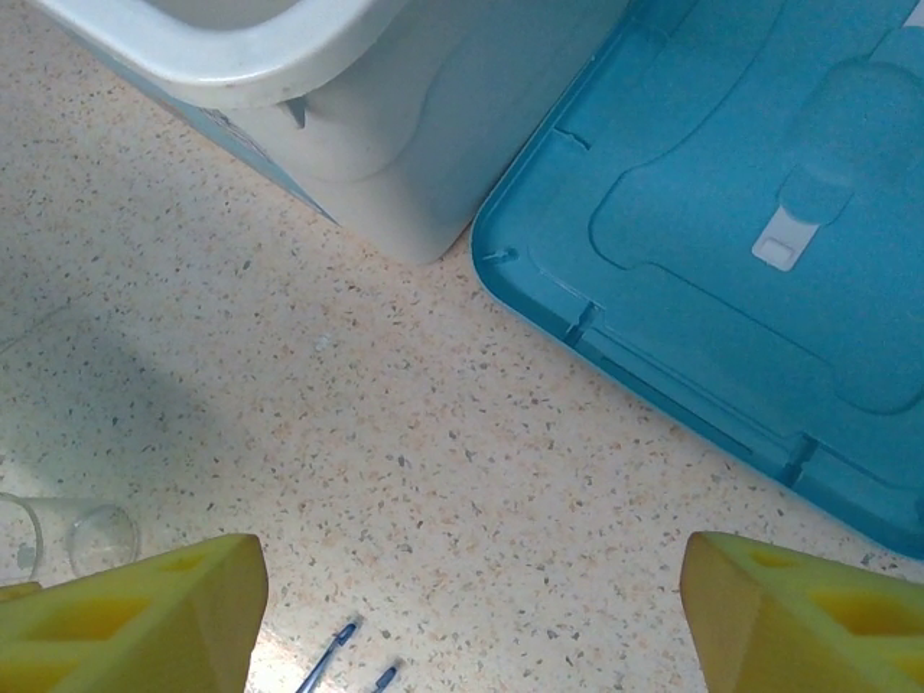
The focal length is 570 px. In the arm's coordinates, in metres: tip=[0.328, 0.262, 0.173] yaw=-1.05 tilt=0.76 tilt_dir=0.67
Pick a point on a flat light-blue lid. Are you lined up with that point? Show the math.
Flat light-blue lid: pixel (751, 217)
Spot straight below the gripper: (524, 537)
Offset right in the image ≈ 0.110 m
Offset up in the image ≈ 0.138 m
Image right, in the arm's axes = (cos(yaw), sin(yaw)) = (cos(-1.05), sin(-1.05)) = (0.498, -0.867)
Image up, in the arm's axes = (-sin(yaw), cos(yaw)) = (0.867, 0.498)
Move = offset right × image right + offset up × image up = 0.110 × (0.498, -0.867) + 0.138 × (0.867, 0.498) = (0.174, -0.027) m
Target = tip + move = (0.328, 0.262) + (0.174, -0.027) = (0.502, 0.235) m
Length of the move = √(0.174² + (-0.027)²) = 0.176 m
Lined up (within 0.02 m)? 0.176 ≥ 0.02, so no
